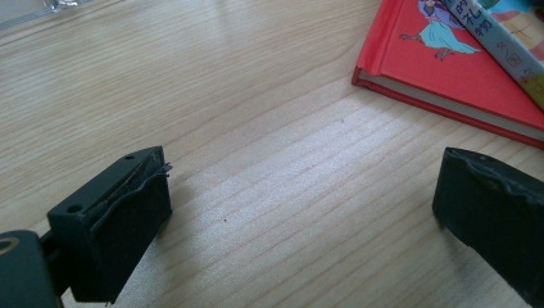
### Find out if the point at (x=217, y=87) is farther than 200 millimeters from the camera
No

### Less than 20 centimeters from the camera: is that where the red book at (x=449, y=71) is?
Yes

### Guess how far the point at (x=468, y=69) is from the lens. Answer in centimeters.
~10.6 centimeters

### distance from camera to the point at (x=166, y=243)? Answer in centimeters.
~9.1 centimeters

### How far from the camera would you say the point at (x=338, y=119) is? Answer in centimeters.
~11.1 centimeters

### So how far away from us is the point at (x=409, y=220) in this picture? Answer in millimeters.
~94 millimeters

